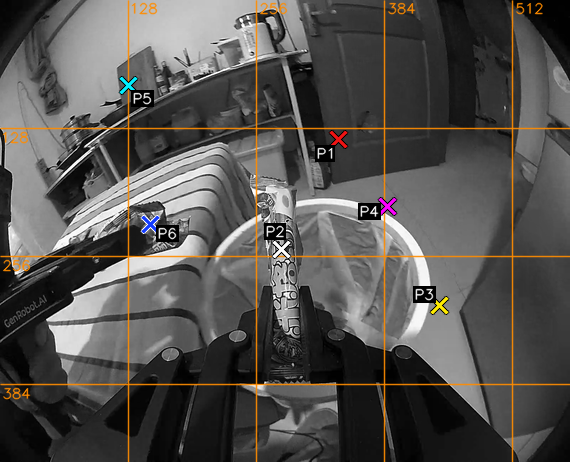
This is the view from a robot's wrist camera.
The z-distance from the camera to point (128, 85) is 85.7 centimeters.
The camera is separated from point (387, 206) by 95.5 centimeters.
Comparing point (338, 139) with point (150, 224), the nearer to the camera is point (150, 224).
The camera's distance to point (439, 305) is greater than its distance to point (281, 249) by 45.4 centimeters.
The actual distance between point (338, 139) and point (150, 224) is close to 105.9 centimeters.
